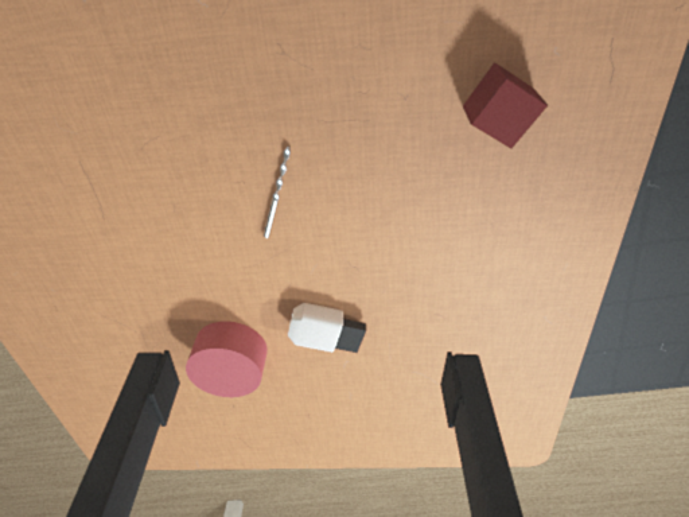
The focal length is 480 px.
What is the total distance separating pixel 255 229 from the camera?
27.3 cm

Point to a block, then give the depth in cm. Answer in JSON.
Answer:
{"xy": [503, 105], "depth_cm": 20.2}

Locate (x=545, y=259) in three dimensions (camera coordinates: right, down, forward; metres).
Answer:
(0.117, 0.000, 0.278)

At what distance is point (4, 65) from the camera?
0.221 m

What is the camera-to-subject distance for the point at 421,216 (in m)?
0.263

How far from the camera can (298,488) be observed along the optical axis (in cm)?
224.2

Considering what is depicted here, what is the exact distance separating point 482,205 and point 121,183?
0.195 metres

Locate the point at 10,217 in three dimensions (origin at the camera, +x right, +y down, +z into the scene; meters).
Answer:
(-0.191, -0.023, 0.273)

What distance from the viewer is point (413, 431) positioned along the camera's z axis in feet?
1.274

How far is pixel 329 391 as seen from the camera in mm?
360

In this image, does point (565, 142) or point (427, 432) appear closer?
point (565, 142)

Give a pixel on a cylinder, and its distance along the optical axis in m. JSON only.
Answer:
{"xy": [226, 360], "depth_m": 0.306}

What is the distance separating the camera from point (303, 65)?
8.53 inches

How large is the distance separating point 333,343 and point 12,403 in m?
2.137

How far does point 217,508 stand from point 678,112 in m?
2.658

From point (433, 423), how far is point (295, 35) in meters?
0.300

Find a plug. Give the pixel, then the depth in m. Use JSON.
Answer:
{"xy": [324, 329], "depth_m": 0.297}

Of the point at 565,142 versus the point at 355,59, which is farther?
the point at 565,142

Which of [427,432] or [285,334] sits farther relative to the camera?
[427,432]

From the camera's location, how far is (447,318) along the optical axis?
0.310m
